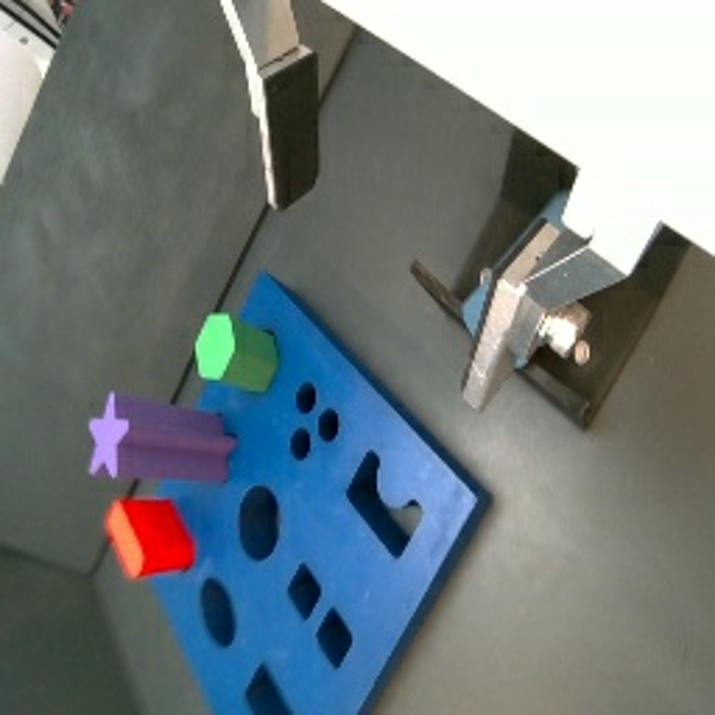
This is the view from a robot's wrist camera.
<question>How far from the board at (x=308, y=350) is the point at (x=378, y=68)? Roughly is fine.</question>
<answer>About 222 millimeters apart.</answer>
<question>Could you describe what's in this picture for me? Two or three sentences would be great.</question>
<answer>A blue board with holes of various shapes lies on a dark grey surface, with a green hexagonal block, a purple star-shaped block and a red block standing in it along one side. Parts of a gripper, including a dark-tipped finger and a metal bracket with a bolt, reach in from the top and right. Several of the board's holes are empty.</answer>
<question>I'm trying to figure out how much farther back the point at (x=135, y=43) is than the point at (x=685, y=386). Any idea? Roughly is fine.</question>
<answer>The point at (x=135, y=43) sits 131 millimeters further back.</answer>
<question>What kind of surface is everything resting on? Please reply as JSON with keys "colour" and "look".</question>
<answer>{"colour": "dark grey", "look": "smooth and plain"}</answer>
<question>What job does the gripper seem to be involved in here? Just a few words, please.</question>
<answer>Fitting shaped blocks into matching holes</answer>
